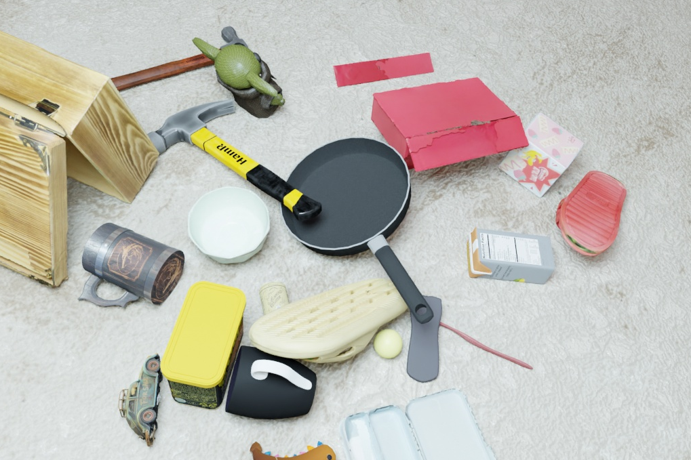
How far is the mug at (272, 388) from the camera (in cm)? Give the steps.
Edges: (230, 377), (314, 398)
Physical size parallel to the image plane ≈ 10.6 cm
Size in the image = √((314 − 230)² + (398 − 377)²) = 87 px
Focal length ≈ 620 px
Depth = focal length × physical size ÷ size in the image = 620 × 10.6 ÷ 87 = 75.5 cm
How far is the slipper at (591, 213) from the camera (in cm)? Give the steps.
Edges: (622, 184), (567, 243)
Physical size parallel to the image plane ≈ 13.6 cm
Size in the image = √((622 − 567)² + (243 − 184)²) = 81 px
Depth = focal length × physical size ÷ size in the image = 620 × 13.6 ÷ 81 = 104.1 cm
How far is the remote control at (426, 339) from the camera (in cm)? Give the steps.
Edges: (426, 296), (422, 382)
Physical size parallel to the image plane ≈ 12.2 cm
Size in the image = √((426 − 422)² + (382 − 296)²) = 86 px
Depth = focal length × physical size ÷ size in the image = 620 × 12.2 ÷ 86 = 88.0 cm
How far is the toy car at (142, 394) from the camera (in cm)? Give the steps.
Edges: (157, 353), (147, 444)
Physical size parallel to the image plane ≈ 11.2 cm
Size in the image = √((157 − 147)² + (444 − 353)²) = 92 px
Depth = focal length × physical size ÷ size in the image = 620 × 11.2 ÷ 92 = 75.5 cm
